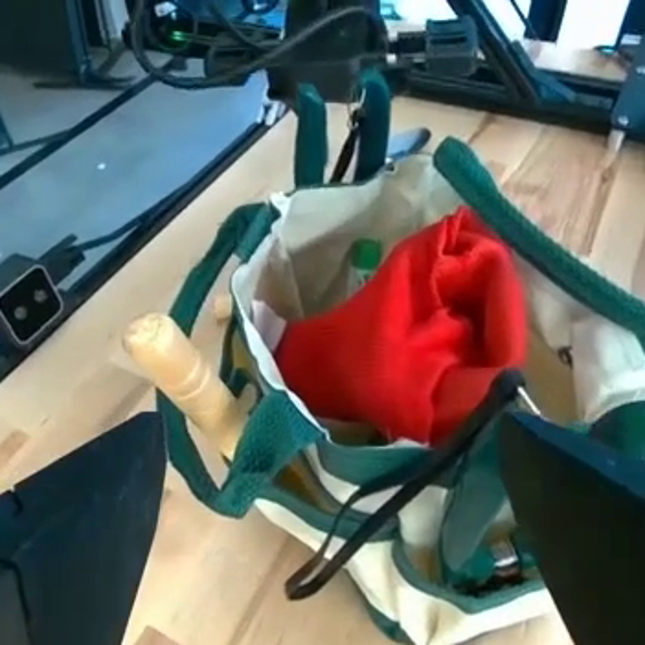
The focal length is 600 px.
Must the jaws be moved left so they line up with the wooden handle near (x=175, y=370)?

Yes

